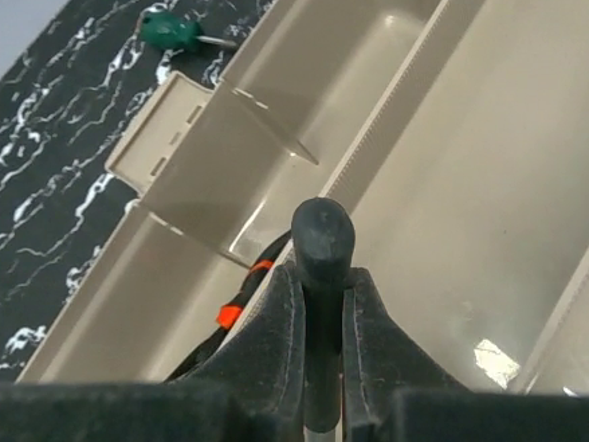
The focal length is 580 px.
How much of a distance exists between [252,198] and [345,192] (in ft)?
0.62

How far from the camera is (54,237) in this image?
55.7 cm

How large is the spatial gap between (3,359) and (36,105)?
0.25 metres

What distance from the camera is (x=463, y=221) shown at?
0.962 feet

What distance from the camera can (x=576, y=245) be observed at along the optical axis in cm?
27.0

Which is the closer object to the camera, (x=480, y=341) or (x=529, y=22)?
(x=480, y=341)

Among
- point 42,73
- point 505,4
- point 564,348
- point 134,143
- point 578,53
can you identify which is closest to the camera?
point 564,348

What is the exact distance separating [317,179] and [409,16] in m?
0.15

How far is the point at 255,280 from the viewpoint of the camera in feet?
1.46

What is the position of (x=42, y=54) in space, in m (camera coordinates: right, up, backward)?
(-0.269, 0.178, -0.635)

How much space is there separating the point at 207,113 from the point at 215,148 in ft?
0.09

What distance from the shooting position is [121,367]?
45.1cm

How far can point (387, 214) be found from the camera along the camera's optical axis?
0.31 meters

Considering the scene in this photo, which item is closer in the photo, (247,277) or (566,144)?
(566,144)

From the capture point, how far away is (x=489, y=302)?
0.28 m

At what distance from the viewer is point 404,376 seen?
0.08 m

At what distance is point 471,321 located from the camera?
27.8 centimetres

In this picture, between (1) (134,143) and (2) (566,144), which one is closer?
(2) (566,144)

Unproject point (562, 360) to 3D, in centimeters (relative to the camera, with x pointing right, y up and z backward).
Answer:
(9.5, -5.0, -20.1)

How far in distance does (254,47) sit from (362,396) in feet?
1.18

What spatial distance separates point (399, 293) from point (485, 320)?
44mm

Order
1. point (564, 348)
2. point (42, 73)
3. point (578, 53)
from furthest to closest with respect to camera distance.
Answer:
point (42, 73) → point (578, 53) → point (564, 348)

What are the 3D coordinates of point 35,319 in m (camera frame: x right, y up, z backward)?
(-0.230, -0.087, -0.538)
